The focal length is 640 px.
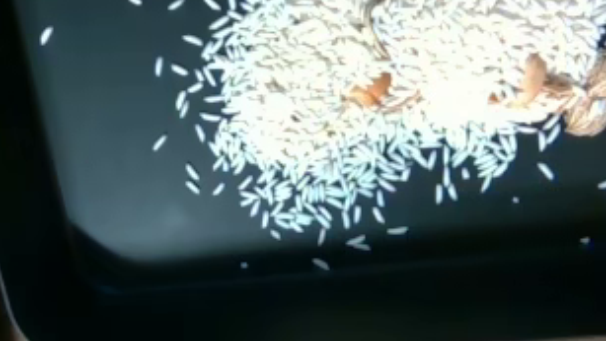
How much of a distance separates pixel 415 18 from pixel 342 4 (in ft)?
0.074

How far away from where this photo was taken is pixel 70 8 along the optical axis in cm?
21.0

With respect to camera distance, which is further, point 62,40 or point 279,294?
point 279,294

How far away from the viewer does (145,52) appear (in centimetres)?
21.4

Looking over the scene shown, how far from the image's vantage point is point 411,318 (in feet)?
0.699

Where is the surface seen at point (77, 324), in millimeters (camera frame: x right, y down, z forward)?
(-81, 55, 219)

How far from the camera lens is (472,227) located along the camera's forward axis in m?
0.233

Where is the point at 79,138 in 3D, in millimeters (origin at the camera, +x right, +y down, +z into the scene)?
(-80, -12, 222)

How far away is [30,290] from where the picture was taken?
204 millimetres

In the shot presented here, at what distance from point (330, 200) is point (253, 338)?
0.055 meters

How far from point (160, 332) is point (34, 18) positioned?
0.387 feet

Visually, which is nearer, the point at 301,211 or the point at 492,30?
the point at 492,30

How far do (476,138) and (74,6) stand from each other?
0.460ft

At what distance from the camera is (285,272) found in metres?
0.237

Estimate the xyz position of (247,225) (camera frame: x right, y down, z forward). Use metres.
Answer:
(-0.020, 0.020, 0.231)

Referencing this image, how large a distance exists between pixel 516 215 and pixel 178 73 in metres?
0.123

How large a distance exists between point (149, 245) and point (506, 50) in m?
0.136

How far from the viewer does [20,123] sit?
211 mm

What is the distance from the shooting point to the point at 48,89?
217 millimetres

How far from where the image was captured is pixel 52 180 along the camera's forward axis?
22.4 cm
